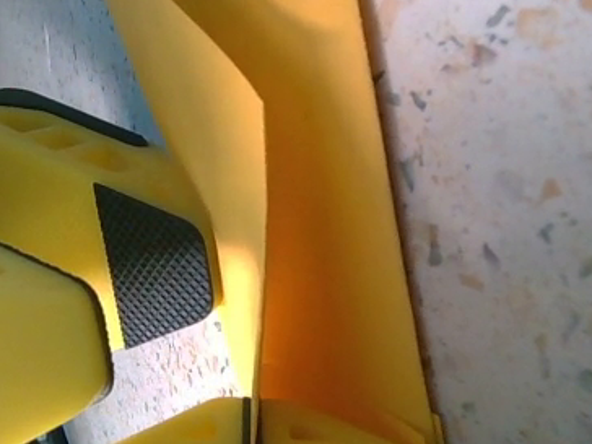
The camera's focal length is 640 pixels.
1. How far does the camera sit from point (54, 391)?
About 73 millimeters.
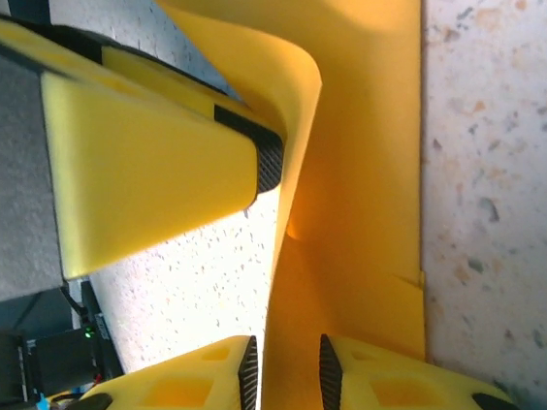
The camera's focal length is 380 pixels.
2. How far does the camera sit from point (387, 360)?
About 73 millimeters.
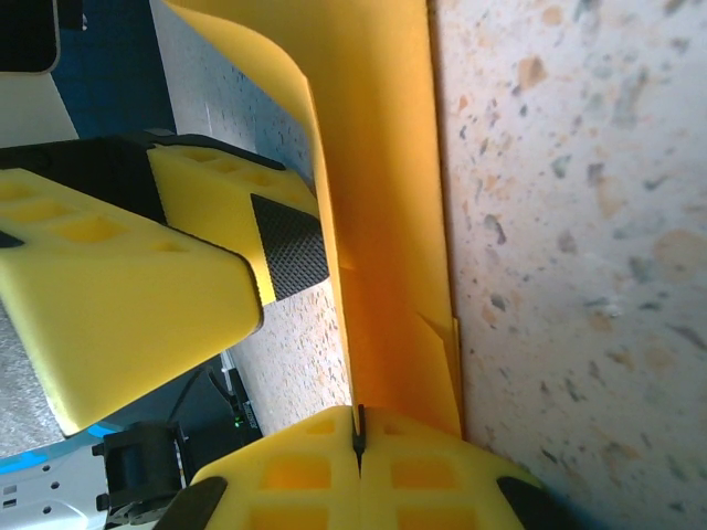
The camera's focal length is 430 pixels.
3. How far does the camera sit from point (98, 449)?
About 391 millimeters.
